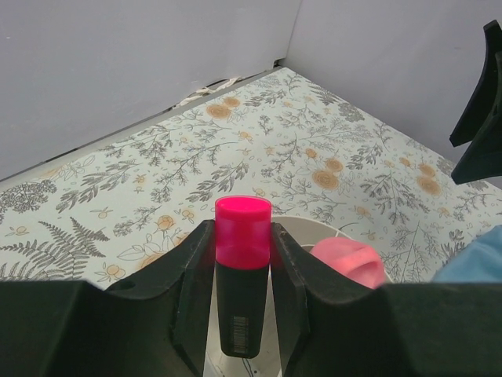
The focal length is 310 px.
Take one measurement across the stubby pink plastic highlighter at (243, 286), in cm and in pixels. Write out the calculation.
Real span: about 7.5 cm
Edges: (243, 196), (243, 357)
Span in the image = 357 - 196 = 161 px
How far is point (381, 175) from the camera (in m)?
0.477
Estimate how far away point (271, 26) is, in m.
0.605
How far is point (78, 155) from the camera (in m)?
0.380
